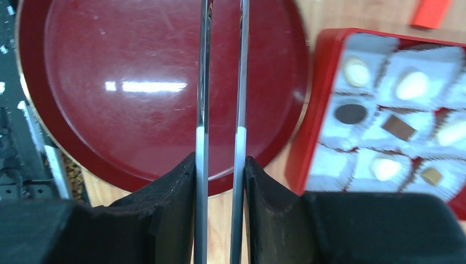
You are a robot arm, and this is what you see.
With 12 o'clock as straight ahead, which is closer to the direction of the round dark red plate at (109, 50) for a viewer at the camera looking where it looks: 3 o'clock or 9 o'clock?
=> 9 o'clock
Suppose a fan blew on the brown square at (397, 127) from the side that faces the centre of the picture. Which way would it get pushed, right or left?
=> right
